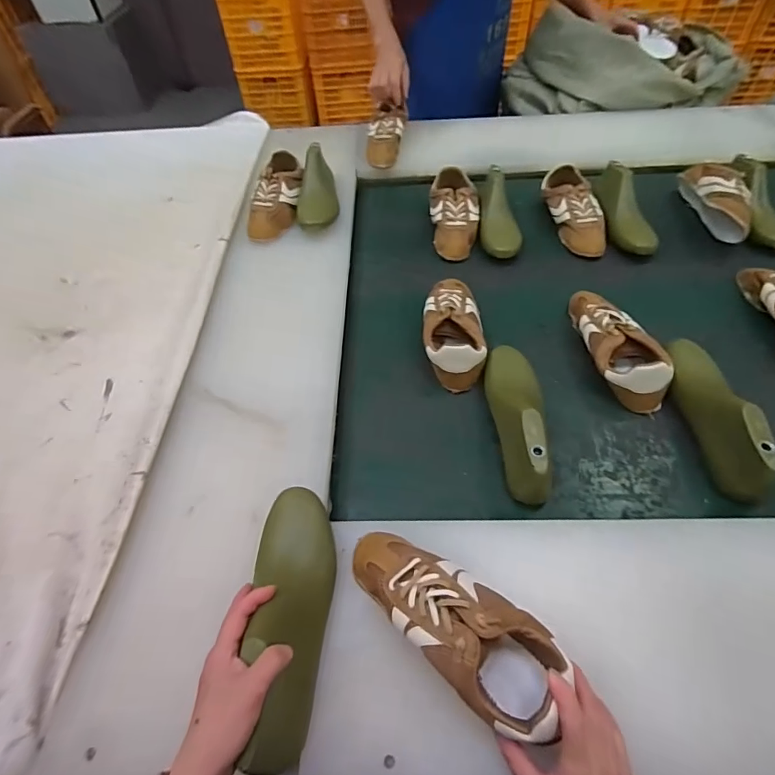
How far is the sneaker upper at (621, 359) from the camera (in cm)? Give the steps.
Endpoints: (578, 291), (659, 409)
Real size ≈ 22.4 cm
Size in pixels = √((659 - 578)² + (409 - 291)²) = 143 px
Focal length ≈ 450 px
Distance from the camera = focal length · real size / size in pixels = 450 · 22.4 / 143 = 70.5 cm
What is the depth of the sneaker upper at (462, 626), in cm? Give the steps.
Endpoints: (359, 539), (558, 739)
Real size ≈ 27.2 cm
Size in pixels = √((558 - 359)² + (739 - 539)²) = 282 px
Distance from the camera = focal length · real size / size in pixels = 450 · 27.2 / 282 = 43.4 cm
